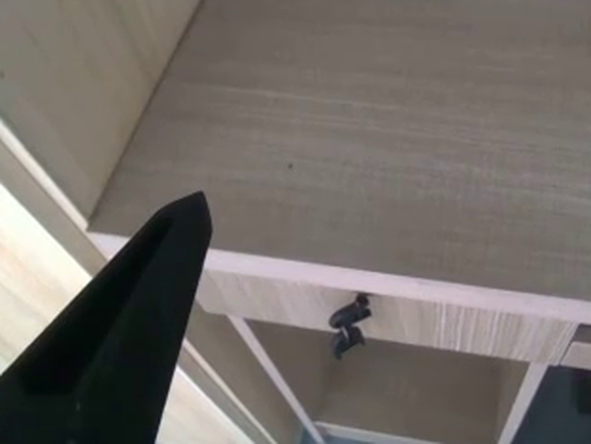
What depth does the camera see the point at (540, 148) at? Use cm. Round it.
39 cm
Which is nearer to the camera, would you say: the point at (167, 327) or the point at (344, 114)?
the point at (167, 327)
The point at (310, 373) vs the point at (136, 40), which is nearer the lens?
the point at (136, 40)
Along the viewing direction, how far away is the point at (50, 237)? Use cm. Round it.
40 cm
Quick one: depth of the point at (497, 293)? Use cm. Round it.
34 cm
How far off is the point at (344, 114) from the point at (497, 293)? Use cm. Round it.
17 cm
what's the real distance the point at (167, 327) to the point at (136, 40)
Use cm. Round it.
37 cm
